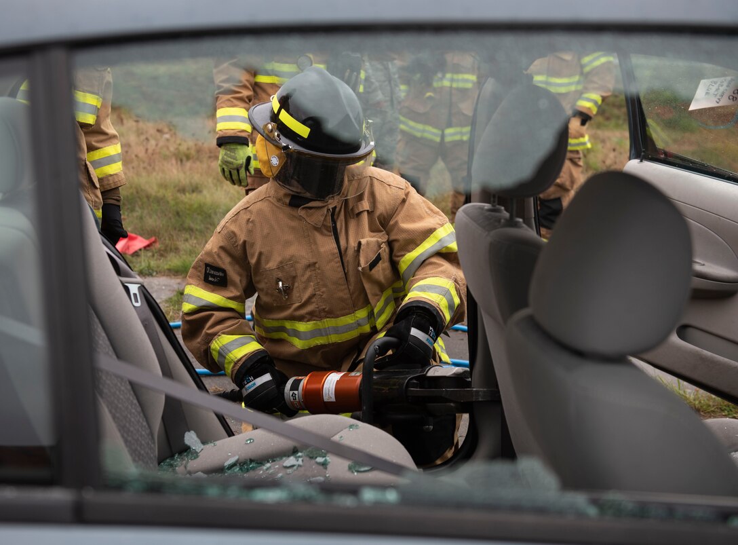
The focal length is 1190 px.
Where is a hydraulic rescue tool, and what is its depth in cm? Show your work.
Location: (385, 390)
Edge pixels: (221, 394), (496, 390)
Size in pixels = sqrt((496 - 221)**2 + (394 - 390)**2) = 275 px
Actual size ~ 70.9 cm
Depth = focal length * actual size / size in pixels = 1190 * 70.9 / 275 = 306.8 cm
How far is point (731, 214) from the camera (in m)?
3.468
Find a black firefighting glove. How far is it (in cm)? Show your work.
Location: (412, 338)
Edge pixels: (399, 368), (425, 307)
Size in pixels = sqrt((425 - 399)**2 + (368 - 307)**2) = 66 px
Actual size ~ 18.2 cm
Depth = focal length * actual size / size in pixels = 1190 * 18.2 / 66 = 328.2 cm
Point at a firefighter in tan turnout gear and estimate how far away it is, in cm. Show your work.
Location: (321, 256)
Edge pixels: (288, 412), (353, 93)
Size in pixels = sqrt((353 - 288)**2 + (412 - 93)**2) = 326 px
Actual size ~ 93.8 cm
Depth = focal length * actual size / size in pixels = 1190 * 93.8 / 326 = 342.4 cm
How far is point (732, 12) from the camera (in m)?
2.005
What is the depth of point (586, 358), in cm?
218.6
